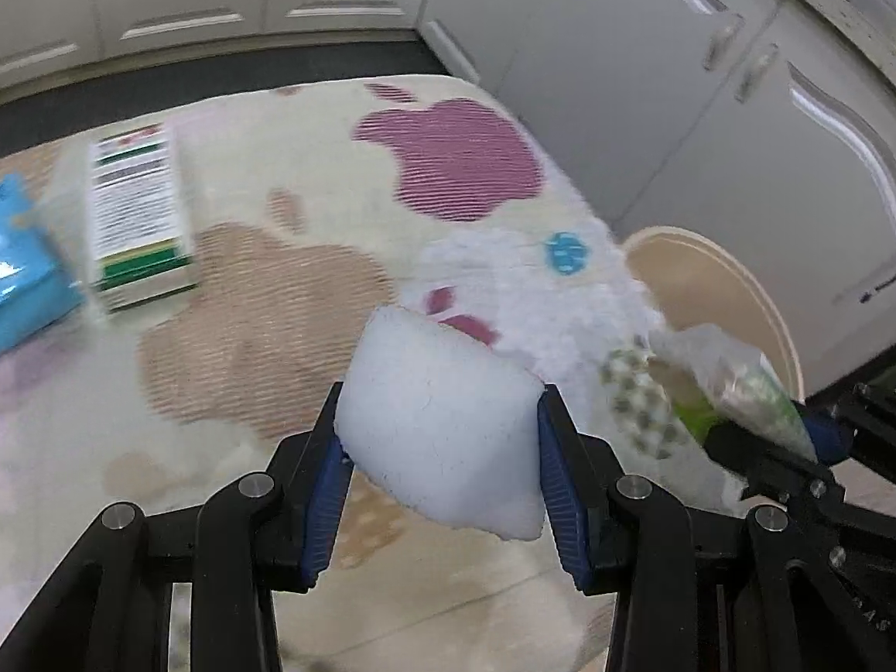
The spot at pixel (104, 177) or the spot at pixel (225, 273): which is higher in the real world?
spot at pixel (104, 177)
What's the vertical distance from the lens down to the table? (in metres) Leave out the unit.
0.204
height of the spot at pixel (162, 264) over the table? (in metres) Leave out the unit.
0.028
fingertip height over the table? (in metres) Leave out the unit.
0.081
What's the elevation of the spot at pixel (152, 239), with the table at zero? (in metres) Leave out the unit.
0.029
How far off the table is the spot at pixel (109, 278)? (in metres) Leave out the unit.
0.028
